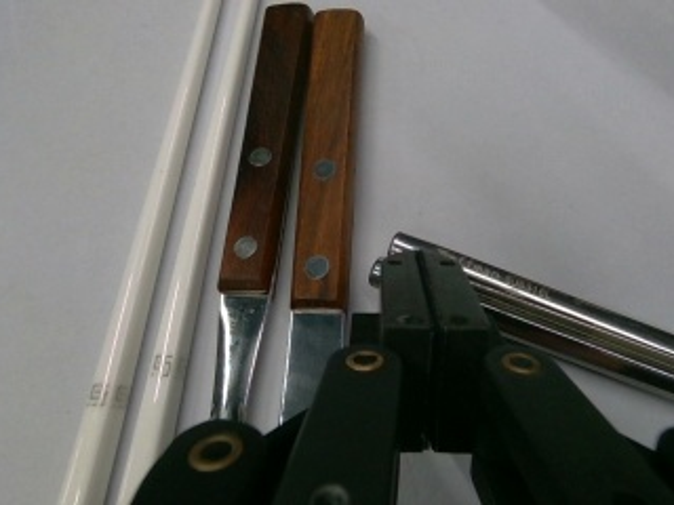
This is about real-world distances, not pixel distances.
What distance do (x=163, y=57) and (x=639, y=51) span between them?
0.503ft

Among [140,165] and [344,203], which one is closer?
[344,203]

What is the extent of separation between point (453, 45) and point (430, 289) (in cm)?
9.8

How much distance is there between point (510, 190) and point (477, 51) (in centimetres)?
5.2

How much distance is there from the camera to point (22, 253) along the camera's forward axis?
13.4 cm

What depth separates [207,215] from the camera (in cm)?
12.8

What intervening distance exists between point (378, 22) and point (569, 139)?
0.075 metres

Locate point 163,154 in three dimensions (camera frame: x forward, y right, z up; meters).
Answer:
(0.140, -0.051, 0.029)

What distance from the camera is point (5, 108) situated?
16.0cm

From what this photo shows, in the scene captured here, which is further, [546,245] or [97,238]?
[97,238]

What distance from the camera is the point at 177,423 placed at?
0.108 metres

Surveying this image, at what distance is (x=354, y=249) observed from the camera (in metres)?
0.120

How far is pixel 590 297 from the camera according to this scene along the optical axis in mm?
100

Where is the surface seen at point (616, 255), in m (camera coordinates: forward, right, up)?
(0.108, 0.069, -0.001)

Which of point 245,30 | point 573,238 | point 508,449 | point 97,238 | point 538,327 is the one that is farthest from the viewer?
point 245,30

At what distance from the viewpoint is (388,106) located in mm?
137

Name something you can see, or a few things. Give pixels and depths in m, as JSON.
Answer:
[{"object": "polished steel rod", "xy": [641, 346], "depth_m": 0.081}, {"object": "polished steel rods", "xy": [599, 331], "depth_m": 0.083}]

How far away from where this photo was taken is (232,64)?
0.149 metres
